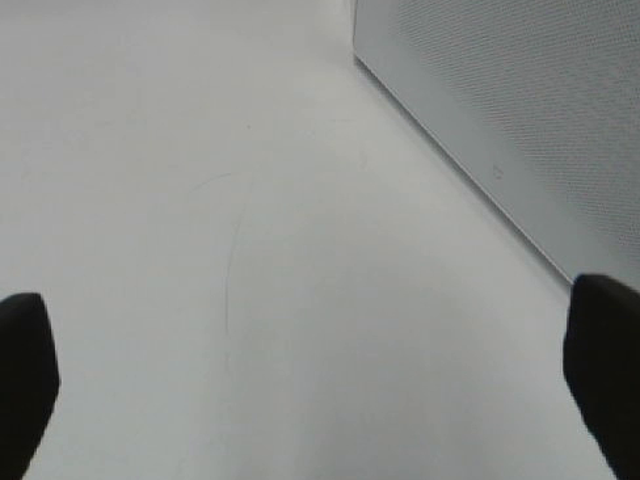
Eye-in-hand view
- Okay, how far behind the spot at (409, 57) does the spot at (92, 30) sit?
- 3.8 inches
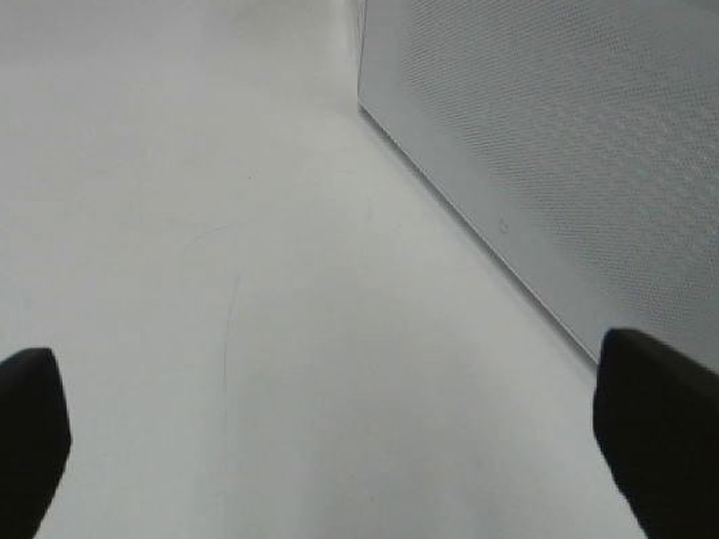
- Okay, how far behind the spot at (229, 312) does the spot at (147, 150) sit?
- 3.2 inches
